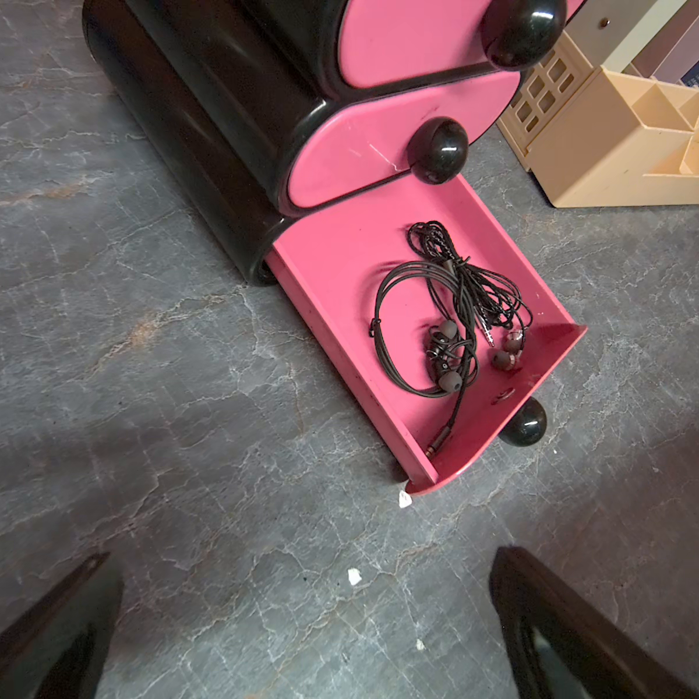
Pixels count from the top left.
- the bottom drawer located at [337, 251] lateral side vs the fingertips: Right
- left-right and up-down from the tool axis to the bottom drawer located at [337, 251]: 20 mm right, 22 mm up
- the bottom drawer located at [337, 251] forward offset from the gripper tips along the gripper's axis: 200 mm
